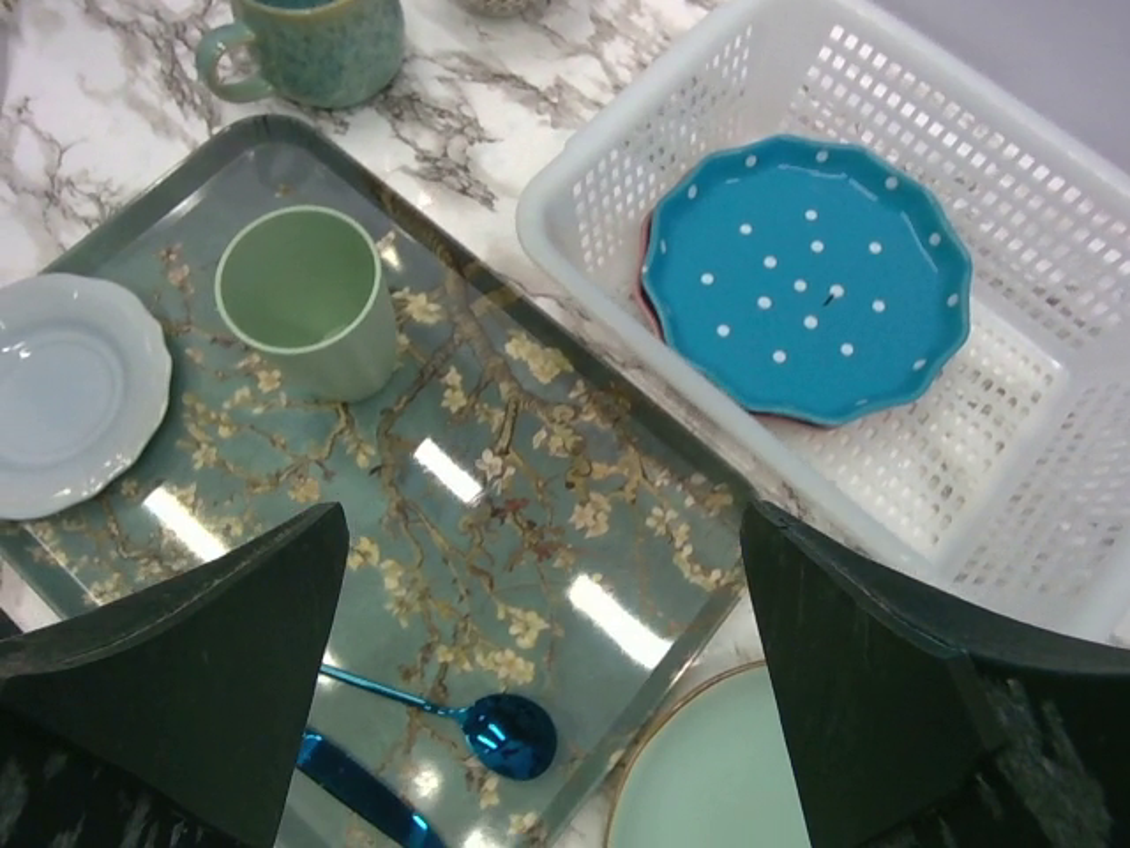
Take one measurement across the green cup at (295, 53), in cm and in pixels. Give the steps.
True size ~ 12.8 cm
Edges: (196, 53), (403, 53)
Size in pixels = 403 - 196 = 207 px
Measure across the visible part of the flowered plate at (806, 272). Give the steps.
True size ~ 19.3 cm
Edges: (687, 175), (931, 378)
Size in pixels = sqrt((931 - 687)**2 + (378 - 175)**2) = 317 px
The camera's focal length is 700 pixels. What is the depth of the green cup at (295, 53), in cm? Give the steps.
Depth = focal length * true size / size in pixels = 700 * 12.8 / 207 = 43.3 cm
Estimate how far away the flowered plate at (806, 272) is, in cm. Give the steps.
Depth = focal length * true size / size in pixels = 700 * 19.3 / 317 = 42.6 cm
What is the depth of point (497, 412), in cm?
42.4
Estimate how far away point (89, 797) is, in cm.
7.0
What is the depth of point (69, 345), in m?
0.414
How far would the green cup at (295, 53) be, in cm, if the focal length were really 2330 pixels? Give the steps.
Depth = focal length * true size / size in pixels = 2330 * 12.8 / 207 = 144.1 cm
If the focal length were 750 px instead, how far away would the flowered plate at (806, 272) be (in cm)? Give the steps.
Depth = focal length * true size / size in pixels = 750 * 19.3 / 317 = 45.7 cm
